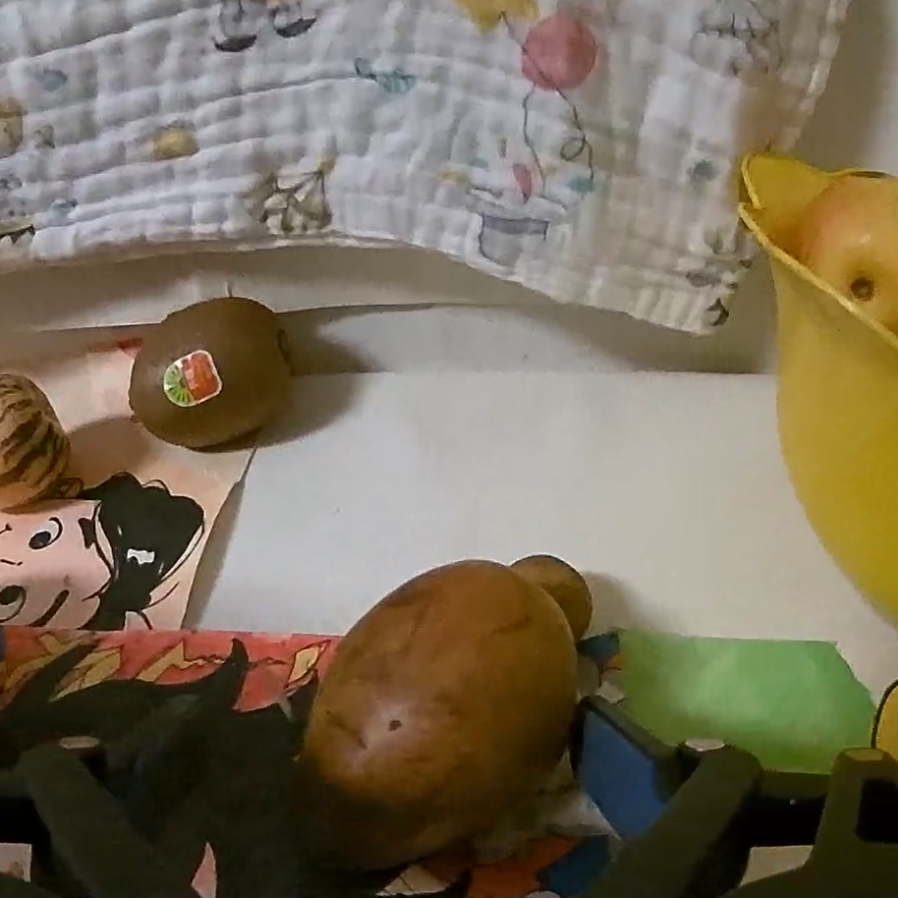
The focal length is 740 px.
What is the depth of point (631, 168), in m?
0.209
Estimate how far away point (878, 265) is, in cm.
16.0
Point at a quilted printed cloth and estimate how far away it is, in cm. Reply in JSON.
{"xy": [515, 66], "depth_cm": 19.3}
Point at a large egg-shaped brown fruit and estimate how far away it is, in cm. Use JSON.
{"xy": [449, 696], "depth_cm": 13.1}
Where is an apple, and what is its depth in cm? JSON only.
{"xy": [869, 234], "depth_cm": 16.1}
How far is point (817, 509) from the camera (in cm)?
19.0
